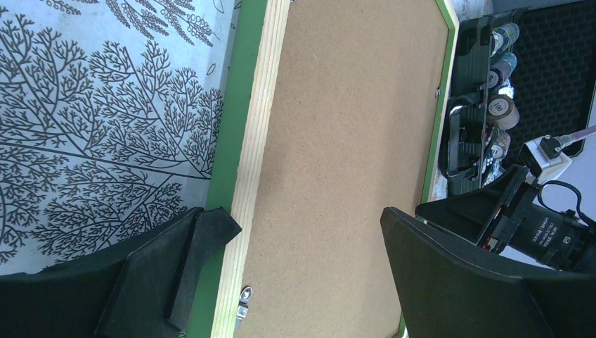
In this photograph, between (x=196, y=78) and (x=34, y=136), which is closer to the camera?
(x=34, y=136)

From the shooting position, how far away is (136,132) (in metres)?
0.12

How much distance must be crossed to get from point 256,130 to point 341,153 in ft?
0.32

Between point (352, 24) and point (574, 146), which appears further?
point (574, 146)

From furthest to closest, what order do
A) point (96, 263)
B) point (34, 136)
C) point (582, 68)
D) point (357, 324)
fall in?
point (582, 68) > point (357, 324) > point (34, 136) > point (96, 263)

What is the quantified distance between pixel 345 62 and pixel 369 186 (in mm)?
113

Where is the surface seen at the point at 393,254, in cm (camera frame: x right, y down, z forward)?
(4.1, 3.6, 13.1)

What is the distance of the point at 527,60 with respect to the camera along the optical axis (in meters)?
0.60

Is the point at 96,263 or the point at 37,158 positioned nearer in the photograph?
the point at 96,263

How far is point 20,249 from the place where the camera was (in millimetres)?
100

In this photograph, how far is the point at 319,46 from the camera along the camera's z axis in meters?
0.20

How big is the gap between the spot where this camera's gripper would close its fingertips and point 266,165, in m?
0.04

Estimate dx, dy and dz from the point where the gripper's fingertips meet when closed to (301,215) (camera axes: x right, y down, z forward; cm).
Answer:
(0.4, 1.1, 5.6)

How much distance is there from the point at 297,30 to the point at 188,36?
6.8 centimetres

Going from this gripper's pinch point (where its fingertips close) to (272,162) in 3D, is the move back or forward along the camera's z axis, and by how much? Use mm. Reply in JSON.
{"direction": "forward", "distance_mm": 26}

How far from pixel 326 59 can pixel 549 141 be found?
30.9 cm

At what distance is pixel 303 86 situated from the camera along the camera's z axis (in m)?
0.19

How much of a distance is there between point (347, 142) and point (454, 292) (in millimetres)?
166

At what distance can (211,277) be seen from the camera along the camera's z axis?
0.477 feet

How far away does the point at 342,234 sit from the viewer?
251 millimetres

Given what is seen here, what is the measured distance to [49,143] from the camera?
102 millimetres

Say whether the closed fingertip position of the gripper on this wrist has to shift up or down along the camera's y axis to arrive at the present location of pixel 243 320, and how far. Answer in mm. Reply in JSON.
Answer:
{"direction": "down", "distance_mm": 67}

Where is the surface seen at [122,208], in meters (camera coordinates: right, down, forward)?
(-0.073, 0.015, 0.123)

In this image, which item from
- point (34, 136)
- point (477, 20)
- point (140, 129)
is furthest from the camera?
point (477, 20)

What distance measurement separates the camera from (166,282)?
0.10 m

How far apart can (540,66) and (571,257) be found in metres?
0.48

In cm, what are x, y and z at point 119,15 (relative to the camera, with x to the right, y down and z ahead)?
(-6.8, -5.9, 11.3)
